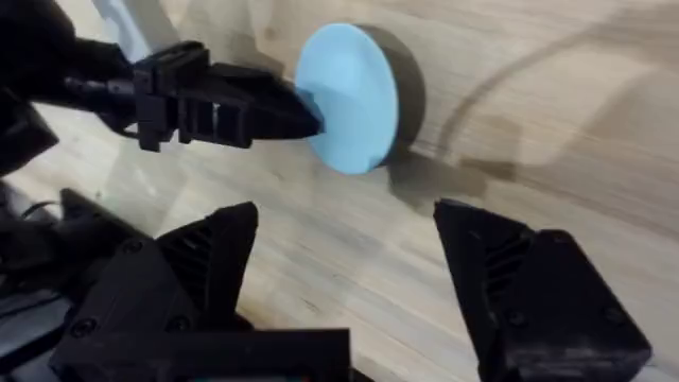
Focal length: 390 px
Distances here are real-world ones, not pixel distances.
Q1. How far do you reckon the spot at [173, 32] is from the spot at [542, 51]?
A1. That's roughly 0.271 metres.

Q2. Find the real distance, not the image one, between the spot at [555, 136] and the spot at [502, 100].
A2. Close to 0.042 metres.

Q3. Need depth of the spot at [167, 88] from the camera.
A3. The depth is 0.267 metres.

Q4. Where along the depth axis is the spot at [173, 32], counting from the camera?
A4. 0.306 metres.

